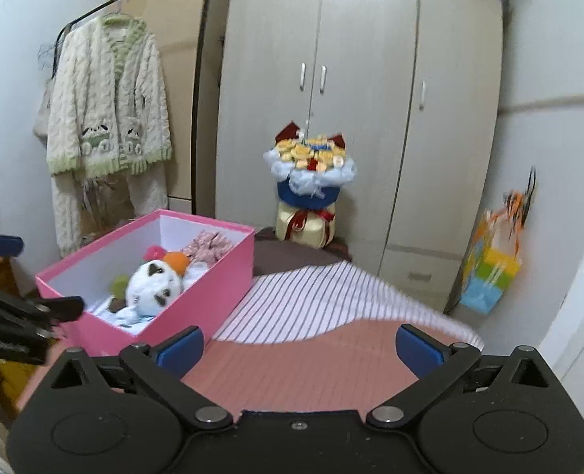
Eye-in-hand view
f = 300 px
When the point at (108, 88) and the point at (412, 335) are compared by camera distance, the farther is the point at (108, 88).
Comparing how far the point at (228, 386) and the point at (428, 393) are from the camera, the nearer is the point at (428, 393).
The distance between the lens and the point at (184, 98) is 1.165 m.
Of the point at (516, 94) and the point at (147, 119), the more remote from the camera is the point at (147, 119).
